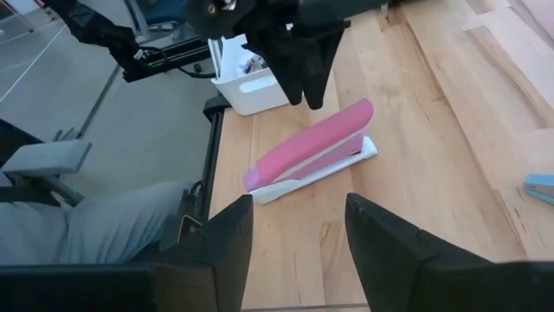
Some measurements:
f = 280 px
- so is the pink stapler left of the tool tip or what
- No
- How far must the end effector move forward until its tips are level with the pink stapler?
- 21 centimetres
